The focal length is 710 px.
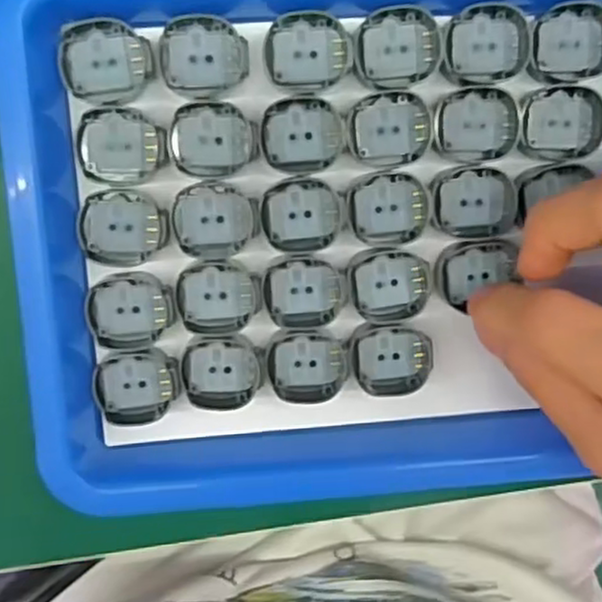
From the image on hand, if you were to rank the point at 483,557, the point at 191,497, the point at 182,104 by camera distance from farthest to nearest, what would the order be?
1. the point at 483,557
2. the point at 191,497
3. the point at 182,104

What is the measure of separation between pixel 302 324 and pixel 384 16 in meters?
0.105

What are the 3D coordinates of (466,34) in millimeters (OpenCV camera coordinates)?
(54, -87, 229)

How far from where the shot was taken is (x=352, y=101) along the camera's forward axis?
230 mm

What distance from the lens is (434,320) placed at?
0.841 ft

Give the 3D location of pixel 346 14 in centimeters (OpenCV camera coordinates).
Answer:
(1.5, -9.5, 23.2)

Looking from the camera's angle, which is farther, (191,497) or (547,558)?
(547,558)

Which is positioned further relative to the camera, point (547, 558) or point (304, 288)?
point (547, 558)

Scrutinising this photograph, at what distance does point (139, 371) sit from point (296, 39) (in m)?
0.122

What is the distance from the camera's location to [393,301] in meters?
0.244

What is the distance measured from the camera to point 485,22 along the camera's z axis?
229 mm

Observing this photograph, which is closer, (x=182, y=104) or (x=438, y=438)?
(x=182, y=104)

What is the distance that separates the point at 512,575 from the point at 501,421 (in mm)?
134

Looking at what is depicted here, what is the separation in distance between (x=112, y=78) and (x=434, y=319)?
13.8cm

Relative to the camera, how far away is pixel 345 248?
240 mm

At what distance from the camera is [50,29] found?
213mm

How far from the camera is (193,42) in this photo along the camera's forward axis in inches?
8.78

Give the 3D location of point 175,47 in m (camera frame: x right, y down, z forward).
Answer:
(-0.040, -0.081, 0.223)

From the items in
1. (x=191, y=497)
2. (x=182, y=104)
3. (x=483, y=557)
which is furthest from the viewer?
(x=483, y=557)

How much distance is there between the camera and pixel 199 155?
23.1 cm

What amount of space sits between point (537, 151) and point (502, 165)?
0.044 feet

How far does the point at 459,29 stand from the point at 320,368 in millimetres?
123

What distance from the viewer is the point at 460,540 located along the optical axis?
1.159 ft
